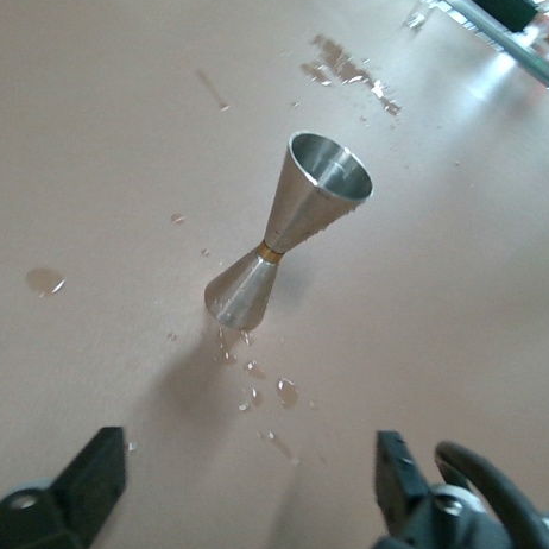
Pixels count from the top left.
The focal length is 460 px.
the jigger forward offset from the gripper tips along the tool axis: 6.3 centimetres
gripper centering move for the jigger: right: 2.4 centimetres and up: 9.2 centimetres
